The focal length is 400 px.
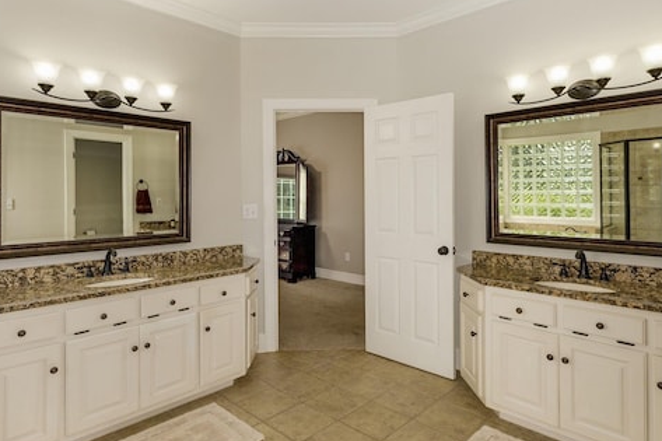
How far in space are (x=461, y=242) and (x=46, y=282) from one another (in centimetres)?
299

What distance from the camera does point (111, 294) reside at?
2545 millimetres

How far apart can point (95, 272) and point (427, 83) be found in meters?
2.99

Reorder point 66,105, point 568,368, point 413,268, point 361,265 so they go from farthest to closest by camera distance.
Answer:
point 361,265 > point 413,268 > point 66,105 > point 568,368

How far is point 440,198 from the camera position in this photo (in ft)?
10.2

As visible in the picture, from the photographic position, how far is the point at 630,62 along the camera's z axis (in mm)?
2420

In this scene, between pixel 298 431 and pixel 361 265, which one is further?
pixel 361 265

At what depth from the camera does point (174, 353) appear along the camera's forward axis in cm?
283

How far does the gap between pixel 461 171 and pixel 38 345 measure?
3035 millimetres

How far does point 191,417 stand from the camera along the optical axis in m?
2.76

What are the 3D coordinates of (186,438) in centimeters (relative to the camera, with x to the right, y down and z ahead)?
(-85, 129, 253)

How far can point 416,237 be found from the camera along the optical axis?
330 centimetres

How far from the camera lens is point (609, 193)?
8.32 feet

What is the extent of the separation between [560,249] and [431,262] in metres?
0.93

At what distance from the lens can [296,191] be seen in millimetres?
6830

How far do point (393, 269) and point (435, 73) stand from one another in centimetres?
174

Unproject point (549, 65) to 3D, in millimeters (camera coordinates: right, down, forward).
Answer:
(1582, -1126, 2768)

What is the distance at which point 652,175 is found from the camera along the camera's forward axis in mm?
2364

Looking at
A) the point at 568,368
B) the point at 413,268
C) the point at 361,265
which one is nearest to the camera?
the point at 568,368

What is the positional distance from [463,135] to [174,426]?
294 cm

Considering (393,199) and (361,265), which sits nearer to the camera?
(393,199)

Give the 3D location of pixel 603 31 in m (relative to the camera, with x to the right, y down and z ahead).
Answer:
(1.82, -1.26, 2.52)

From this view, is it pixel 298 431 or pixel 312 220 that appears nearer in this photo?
pixel 298 431
